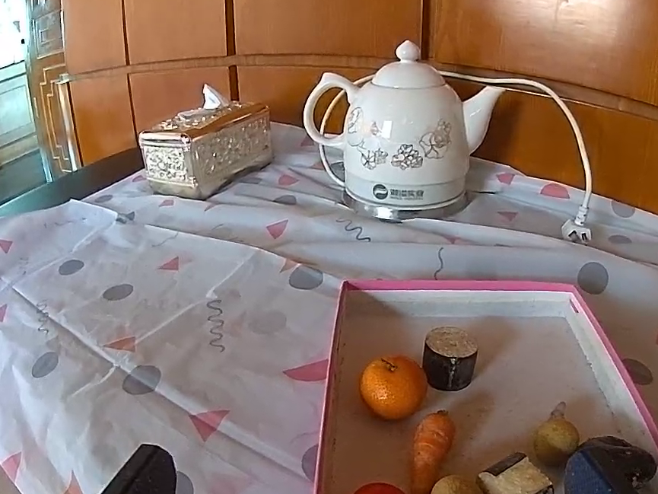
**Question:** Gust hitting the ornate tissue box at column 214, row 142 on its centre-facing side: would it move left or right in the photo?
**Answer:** Left.

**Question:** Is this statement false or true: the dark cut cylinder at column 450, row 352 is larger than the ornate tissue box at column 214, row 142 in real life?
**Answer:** False.

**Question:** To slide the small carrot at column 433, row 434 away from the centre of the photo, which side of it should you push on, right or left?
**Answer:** Left.

